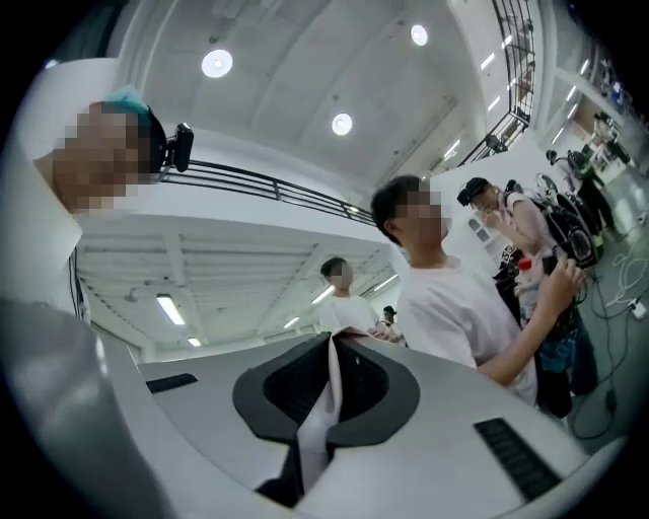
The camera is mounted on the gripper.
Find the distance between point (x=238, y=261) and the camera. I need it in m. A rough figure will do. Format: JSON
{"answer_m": 2.0}
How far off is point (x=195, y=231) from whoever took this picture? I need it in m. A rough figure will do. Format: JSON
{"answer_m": 1.1}
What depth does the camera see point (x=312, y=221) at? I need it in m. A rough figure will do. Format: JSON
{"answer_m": 1.9}
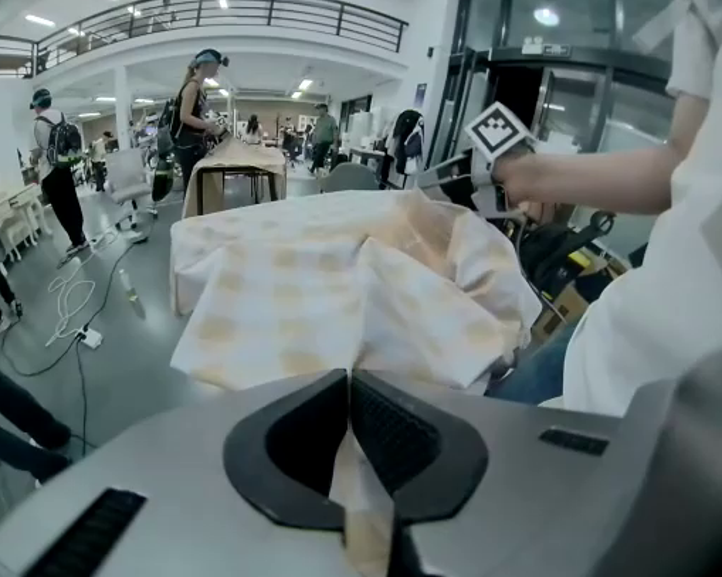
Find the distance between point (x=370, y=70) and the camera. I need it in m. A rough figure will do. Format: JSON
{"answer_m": 3.0}
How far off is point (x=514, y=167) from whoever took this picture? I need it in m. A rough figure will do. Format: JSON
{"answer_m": 0.2}
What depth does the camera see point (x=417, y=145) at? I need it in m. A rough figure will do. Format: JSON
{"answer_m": 3.0}
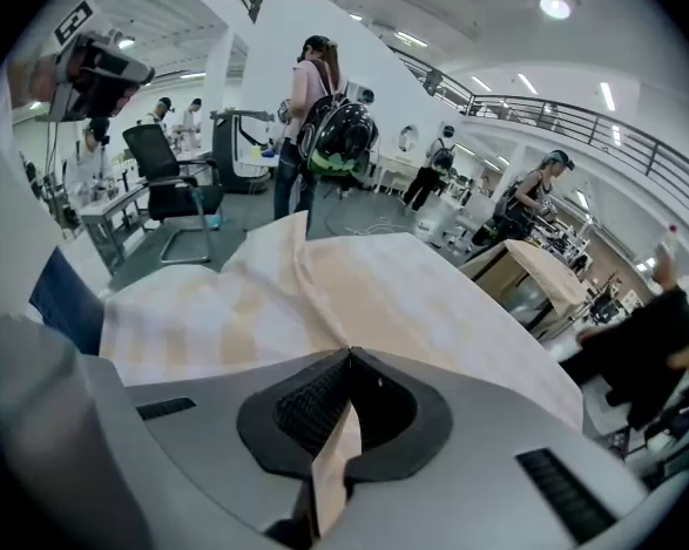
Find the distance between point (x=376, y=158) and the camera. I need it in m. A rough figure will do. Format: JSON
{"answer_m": 3.0}
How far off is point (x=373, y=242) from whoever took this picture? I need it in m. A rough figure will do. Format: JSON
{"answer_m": 0.4}
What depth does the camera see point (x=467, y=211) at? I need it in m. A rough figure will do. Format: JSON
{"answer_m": 2.4}
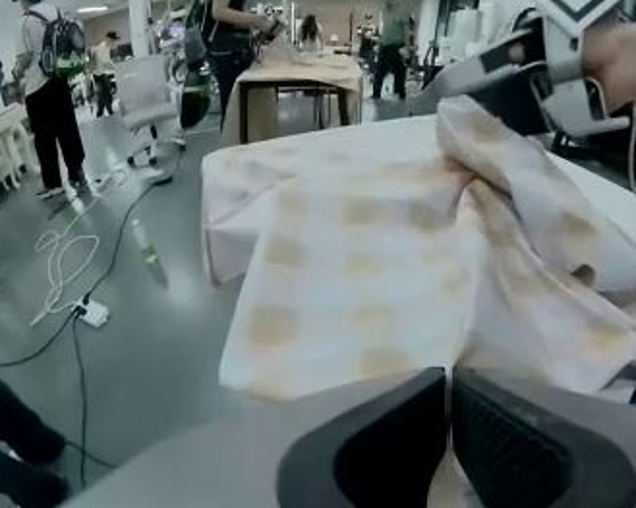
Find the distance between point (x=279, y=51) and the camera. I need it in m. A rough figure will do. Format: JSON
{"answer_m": 1.6}
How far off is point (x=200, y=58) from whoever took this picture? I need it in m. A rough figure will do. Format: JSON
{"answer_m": 1.6}
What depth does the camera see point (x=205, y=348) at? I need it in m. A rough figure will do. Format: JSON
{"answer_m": 1.2}
